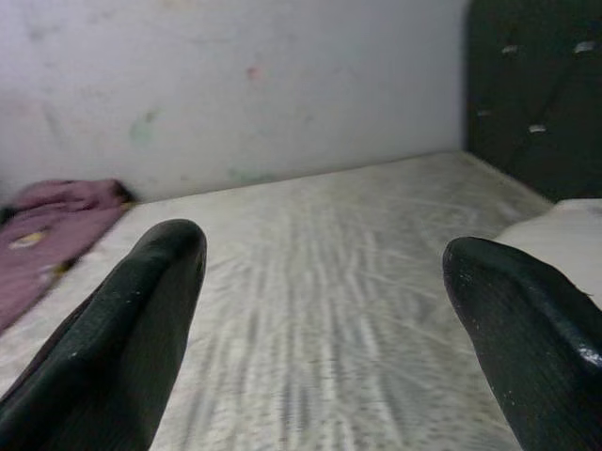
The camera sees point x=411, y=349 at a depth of 0.583 m.
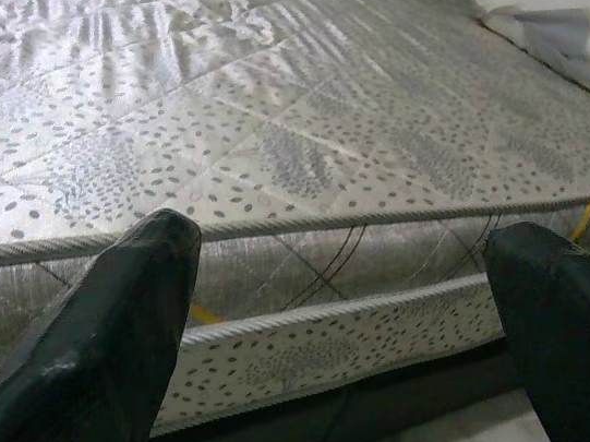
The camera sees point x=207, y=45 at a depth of 0.529 m.
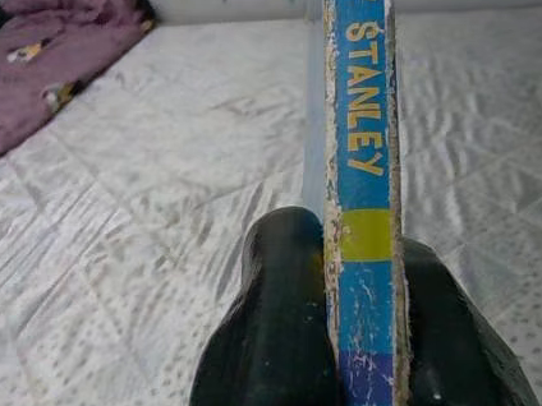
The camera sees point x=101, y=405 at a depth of 0.495 m.
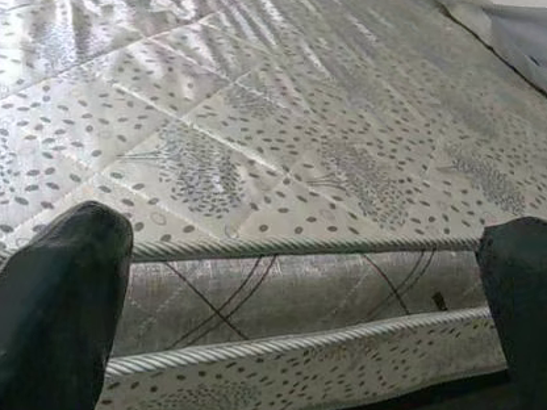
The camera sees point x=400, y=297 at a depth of 0.413 m.
